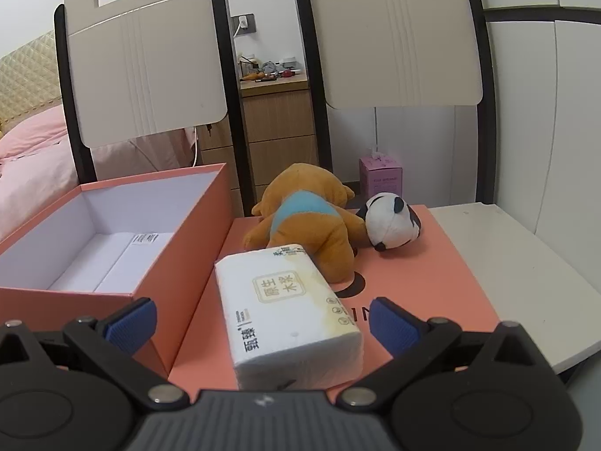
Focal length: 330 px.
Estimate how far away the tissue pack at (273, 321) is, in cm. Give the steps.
True size ≈ 8.3 cm
Edges: (227, 331), (345, 308)
Size in the image = sqrt((345 - 227)^2 + (331 - 308)^2) = 120 px
Depth = focal length * true size / size in the image = 330 * 8.3 / 120 = 22.8 cm
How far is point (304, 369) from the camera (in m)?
0.196
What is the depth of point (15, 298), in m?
0.248
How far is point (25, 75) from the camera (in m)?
1.140
